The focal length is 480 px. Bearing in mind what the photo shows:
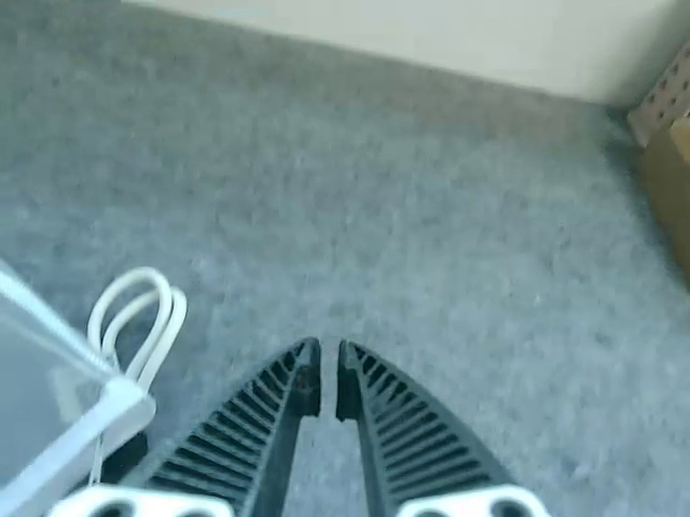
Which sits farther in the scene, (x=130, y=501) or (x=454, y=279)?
(x=454, y=279)

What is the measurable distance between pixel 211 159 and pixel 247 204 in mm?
48

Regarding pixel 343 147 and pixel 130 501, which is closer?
pixel 130 501

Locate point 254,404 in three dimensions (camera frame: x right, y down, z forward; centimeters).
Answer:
(-2.2, 3.1, 10.4)

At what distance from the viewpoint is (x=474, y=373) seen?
0.943ft

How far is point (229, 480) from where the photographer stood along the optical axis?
0.082 metres

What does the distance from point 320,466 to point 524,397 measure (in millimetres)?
126

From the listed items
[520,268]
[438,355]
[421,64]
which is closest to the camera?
[438,355]

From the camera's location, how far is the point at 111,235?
0.961 ft

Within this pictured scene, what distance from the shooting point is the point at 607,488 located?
0.263 m

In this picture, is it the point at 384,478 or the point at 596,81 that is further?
the point at 596,81

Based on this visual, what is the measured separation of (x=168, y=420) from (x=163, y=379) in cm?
2.1

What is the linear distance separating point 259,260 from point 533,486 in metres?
0.200

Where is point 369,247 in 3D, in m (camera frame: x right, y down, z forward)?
(0.007, -0.008, 0.330)

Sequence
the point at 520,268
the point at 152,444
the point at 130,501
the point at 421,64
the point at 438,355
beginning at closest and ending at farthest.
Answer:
the point at 130,501 → the point at 152,444 → the point at 438,355 → the point at 520,268 → the point at 421,64

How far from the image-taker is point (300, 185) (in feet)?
1.154

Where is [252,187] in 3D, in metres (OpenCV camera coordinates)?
(-0.074, -0.050, 0.340)

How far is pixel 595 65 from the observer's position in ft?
1.646

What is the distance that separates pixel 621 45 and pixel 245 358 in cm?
47.3

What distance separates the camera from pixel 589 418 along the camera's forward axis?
0.286 m

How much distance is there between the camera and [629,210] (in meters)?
0.418

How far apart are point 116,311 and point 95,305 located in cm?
1.1

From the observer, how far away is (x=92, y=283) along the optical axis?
27.1 centimetres
